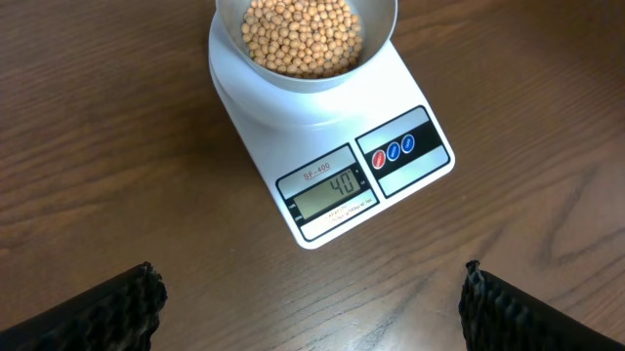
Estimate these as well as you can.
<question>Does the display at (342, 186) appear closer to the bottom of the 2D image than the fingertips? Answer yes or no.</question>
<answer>No.</answer>
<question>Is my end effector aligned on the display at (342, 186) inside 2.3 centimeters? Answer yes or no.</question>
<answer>No</answer>
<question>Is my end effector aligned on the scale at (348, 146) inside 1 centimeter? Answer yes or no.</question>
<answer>No</answer>
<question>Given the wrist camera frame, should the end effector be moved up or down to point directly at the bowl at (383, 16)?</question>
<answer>Nudge it up.</answer>
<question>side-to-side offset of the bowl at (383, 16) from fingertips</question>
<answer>Roughly 4.8 centimeters to the right.</answer>
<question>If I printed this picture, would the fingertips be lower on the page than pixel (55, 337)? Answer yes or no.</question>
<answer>No.</answer>
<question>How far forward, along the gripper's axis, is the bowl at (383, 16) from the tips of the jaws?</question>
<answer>18.0 centimeters in the pointing direction.</answer>
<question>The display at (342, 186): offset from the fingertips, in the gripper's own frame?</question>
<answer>It's 2.2 centimeters to the right, 4.7 centimeters down and 15.4 centimeters forward in the gripper's frame.</answer>
